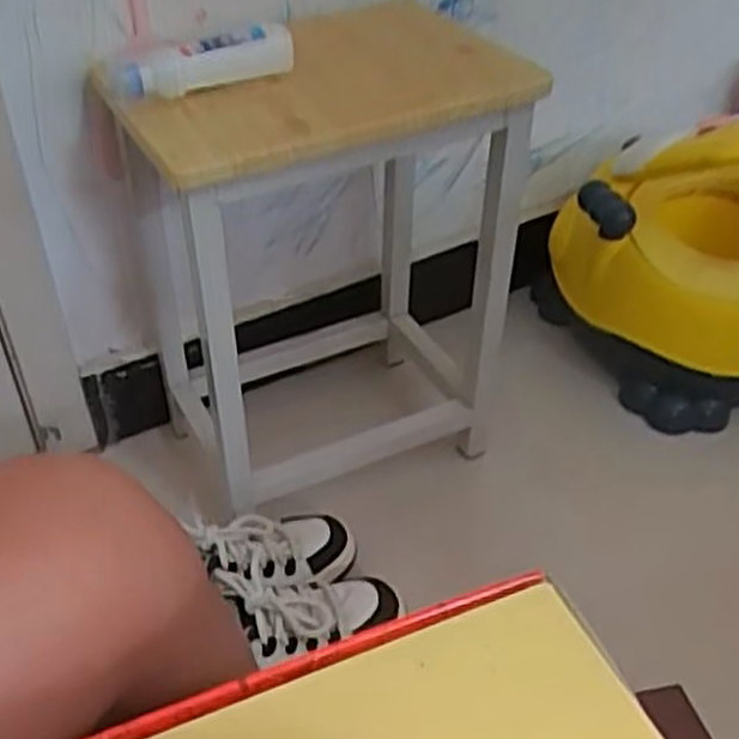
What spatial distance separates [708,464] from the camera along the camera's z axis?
1115 millimetres

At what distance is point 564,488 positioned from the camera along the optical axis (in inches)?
45.92

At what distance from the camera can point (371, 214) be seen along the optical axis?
1.106m

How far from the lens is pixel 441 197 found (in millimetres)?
1166

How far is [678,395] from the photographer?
1111mm

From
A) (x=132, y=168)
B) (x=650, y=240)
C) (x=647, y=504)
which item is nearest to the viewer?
(x=132, y=168)

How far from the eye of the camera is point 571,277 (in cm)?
113.4

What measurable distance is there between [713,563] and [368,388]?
0.483 m

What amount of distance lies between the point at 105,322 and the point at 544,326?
0.584m

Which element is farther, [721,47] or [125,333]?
[721,47]

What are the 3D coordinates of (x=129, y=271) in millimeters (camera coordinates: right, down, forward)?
(-261, -106, 982)

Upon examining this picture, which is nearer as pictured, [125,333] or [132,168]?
[132,168]

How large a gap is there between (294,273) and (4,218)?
332mm

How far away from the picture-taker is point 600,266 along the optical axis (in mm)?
1088

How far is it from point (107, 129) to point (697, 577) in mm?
867

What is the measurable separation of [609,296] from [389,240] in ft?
0.904

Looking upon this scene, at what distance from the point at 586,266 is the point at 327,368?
0.344m

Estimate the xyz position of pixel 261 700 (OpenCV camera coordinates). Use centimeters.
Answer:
(-4.0, 12.4, 32.9)

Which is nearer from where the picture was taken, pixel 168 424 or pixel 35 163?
pixel 35 163

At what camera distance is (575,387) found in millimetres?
1145

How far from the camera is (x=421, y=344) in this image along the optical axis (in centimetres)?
116.7

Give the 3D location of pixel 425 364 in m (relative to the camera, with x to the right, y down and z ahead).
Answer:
(0.072, -0.005, 1.189)

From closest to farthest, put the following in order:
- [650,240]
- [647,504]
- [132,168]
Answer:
[132,168] → [650,240] → [647,504]
